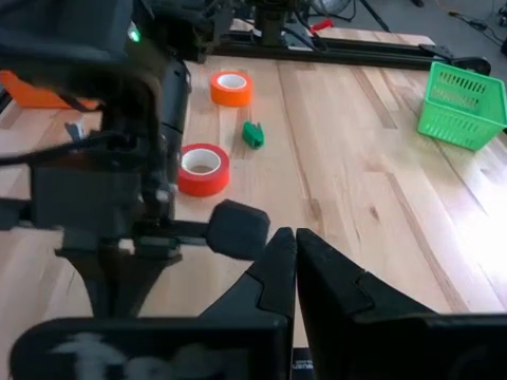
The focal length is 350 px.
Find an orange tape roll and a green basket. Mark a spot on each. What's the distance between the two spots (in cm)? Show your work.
Orange tape roll: at (230, 82), depth ≈ 50.9 cm
Green basket: at (465, 117), depth ≈ 45.9 cm
Offset in the image plane ≈ 32.6 cm
Depth offset = 50.9 - 45.9 = 5.0 cm
Distance = √(offset in the image plane² + depth offset²) = √(32.6² + 5.0²) = 33.0 cm
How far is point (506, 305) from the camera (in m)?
0.32
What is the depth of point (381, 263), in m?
0.34
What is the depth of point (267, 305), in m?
0.06
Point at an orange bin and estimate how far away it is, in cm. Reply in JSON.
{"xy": [33, 98], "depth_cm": 42.7}
